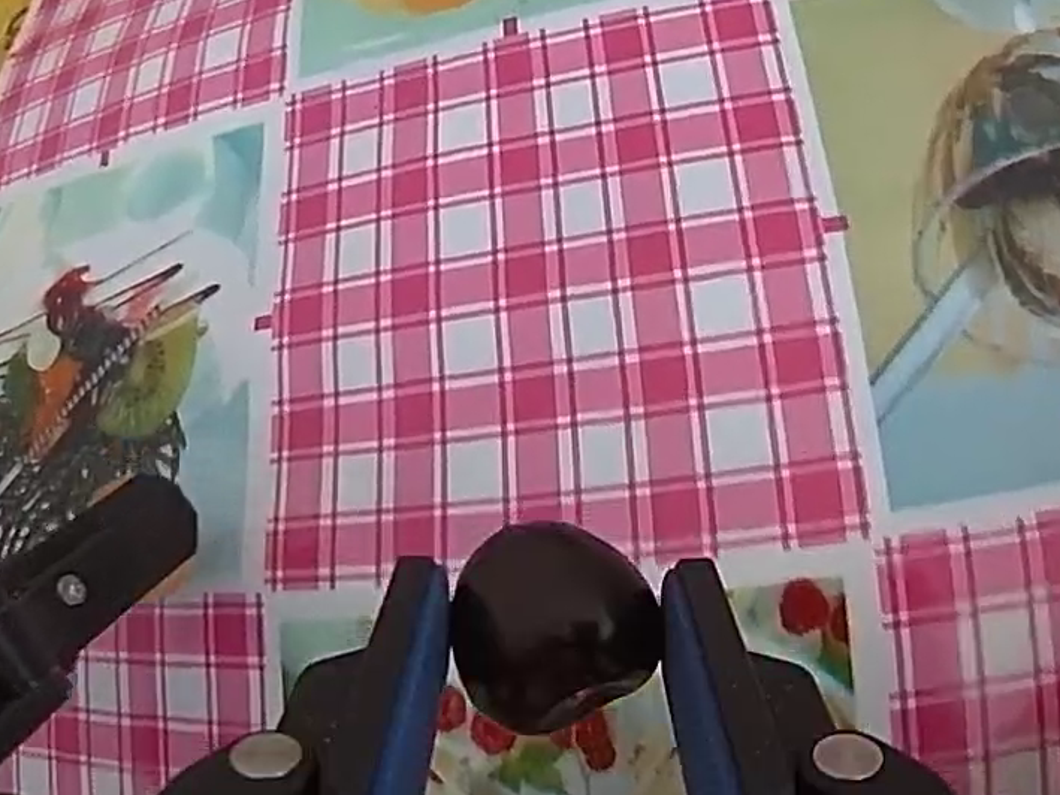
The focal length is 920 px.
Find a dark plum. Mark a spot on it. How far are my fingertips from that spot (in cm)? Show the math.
Where the fingertips would meet: pixel (551, 593), depth ≈ 12.9 cm
Dark plum: pixel (558, 641), depth ≈ 11.5 cm
Forward = object depth − fingertip depth = 11.5 − 12.9 = -1.4 cm
Right of the fingertips ≈ 0.1 cm
Down from the fingertips ≈ 0.3 cm
Straight-line distance = √(forward² + right² + down²) = √((-1.4)² + 0.1² + 0.3²) = 1.4 cm
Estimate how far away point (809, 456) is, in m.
0.165
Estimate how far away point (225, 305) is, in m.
0.215
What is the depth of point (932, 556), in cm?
15.2
